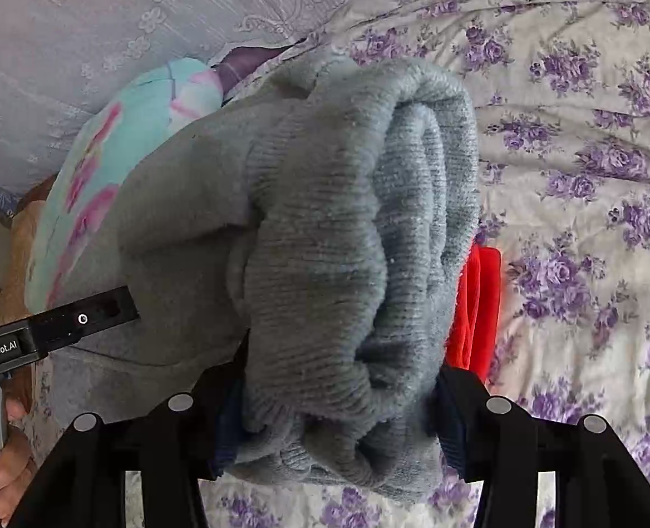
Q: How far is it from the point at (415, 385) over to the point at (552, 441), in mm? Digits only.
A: 42
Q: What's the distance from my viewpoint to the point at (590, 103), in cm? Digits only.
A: 19.1
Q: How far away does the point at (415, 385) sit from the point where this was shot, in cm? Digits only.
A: 8.8
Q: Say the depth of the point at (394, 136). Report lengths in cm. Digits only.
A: 8.3
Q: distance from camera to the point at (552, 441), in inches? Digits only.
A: 2.5
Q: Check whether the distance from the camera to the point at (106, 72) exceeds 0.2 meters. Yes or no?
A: yes
